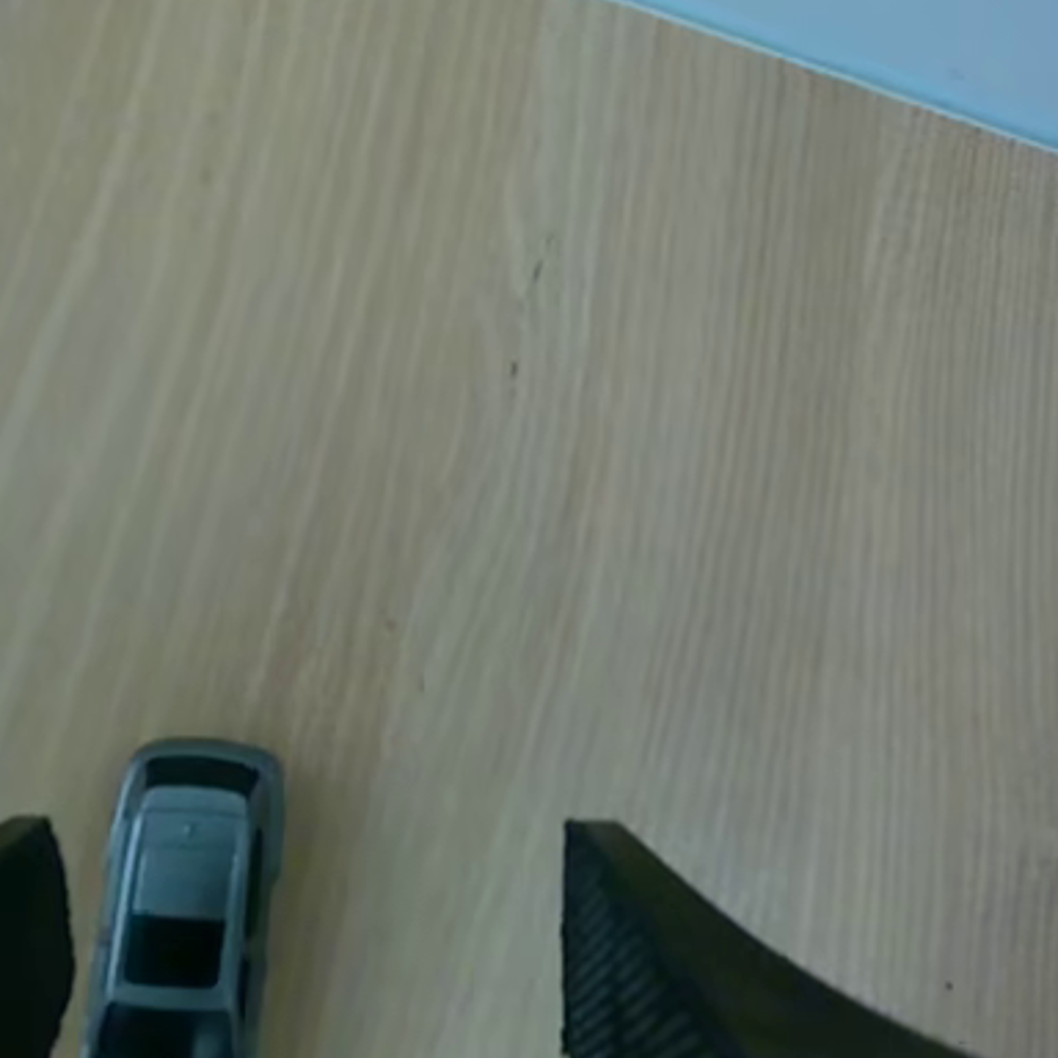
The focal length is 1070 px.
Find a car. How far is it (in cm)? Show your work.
Position in the image: (194, 849)
Endpoints: (96, 956), (262, 977)
Apparent span = √((262 − 96)² + (977 − 956)²) = 167 px
Real span ≈ 2.5 cm
Depth = focal length × real span / apparent span = 1070 × 2.5 / 167 = 16.0 cm
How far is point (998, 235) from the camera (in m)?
0.244
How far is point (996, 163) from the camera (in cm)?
24.9
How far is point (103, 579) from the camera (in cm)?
18.8
